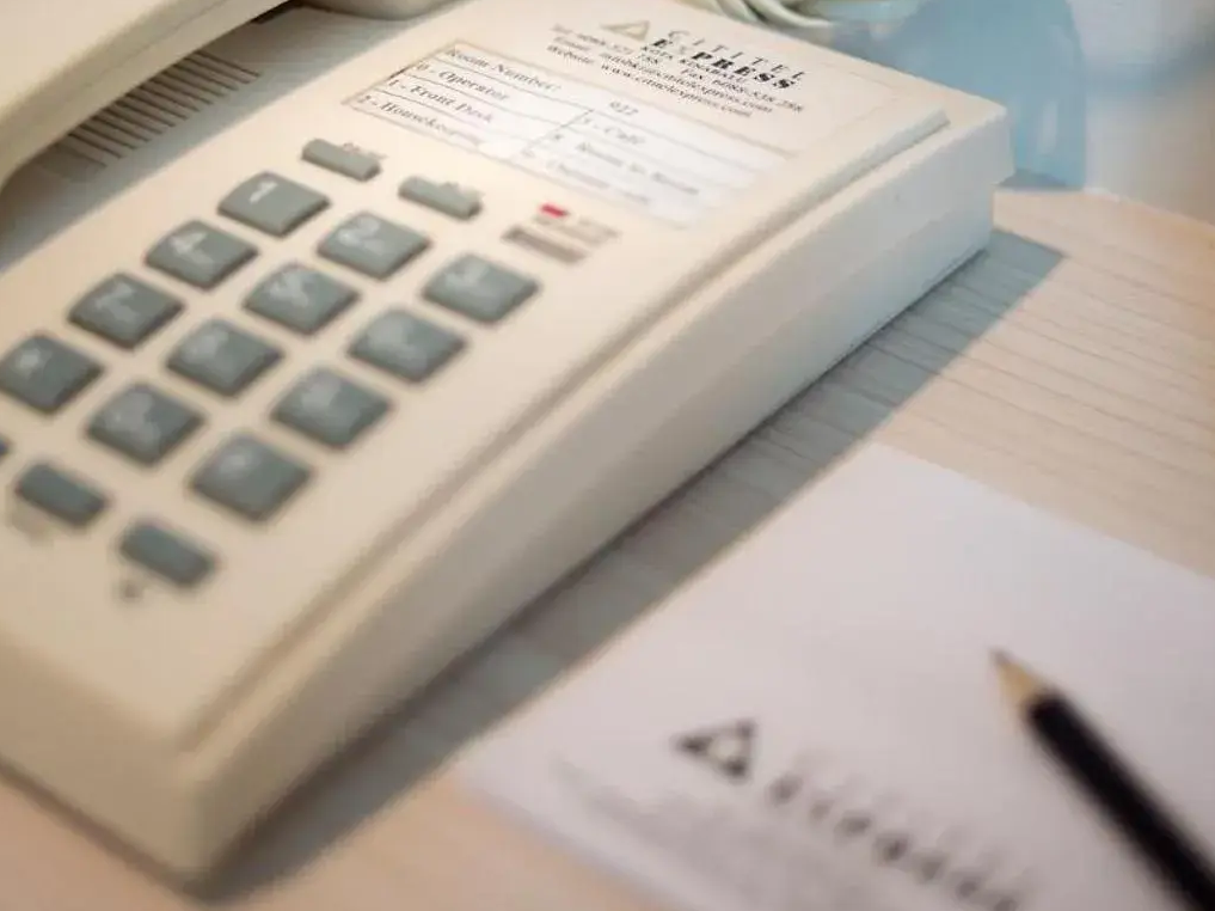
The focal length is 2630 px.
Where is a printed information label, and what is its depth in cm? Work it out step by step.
Position in the image: (569, 132)
Opposite edges: (348, 99), (752, 182)
Apparent size = sqrt((752 - 348)^2 + (182 - 99)^2) = 412 px
Actual size ≈ 7.2 cm
Distance = focal length * actual size / apparent size = 2630 * 7.2 / 412 = 46.0 cm
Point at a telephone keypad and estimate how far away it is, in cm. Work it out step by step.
Position in the image: (238, 361)
Opposite edges: (13, 484), (482, 209)
Apparent size = sqrt((482 - 13)^2 + (484 - 209)^2) = 544 px
Actual size ≈ 8.3 cm
Distance = focal length * actual size / apparent size = 2630 * 8.3 / 544 = 40.1 cm
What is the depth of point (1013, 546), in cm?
41.6
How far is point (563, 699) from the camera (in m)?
0.388
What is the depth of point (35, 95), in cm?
43.6
